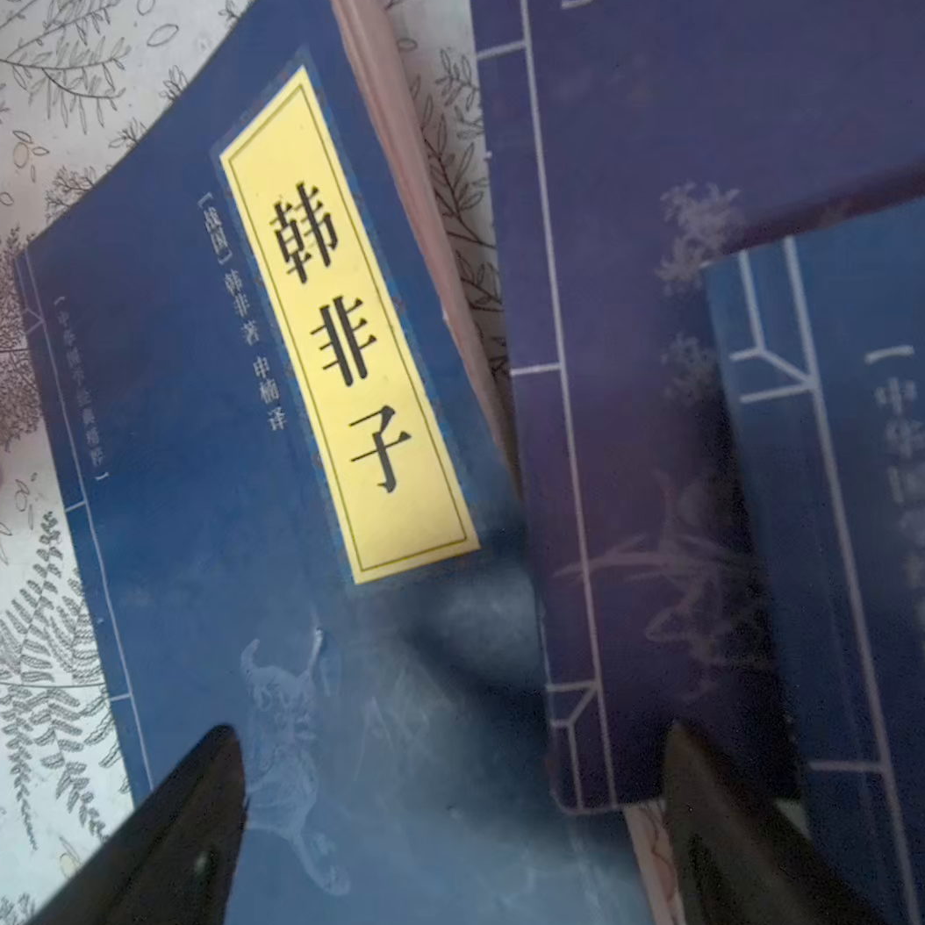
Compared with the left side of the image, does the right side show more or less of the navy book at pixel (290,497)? Less
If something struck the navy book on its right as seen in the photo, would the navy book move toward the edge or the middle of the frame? The edge
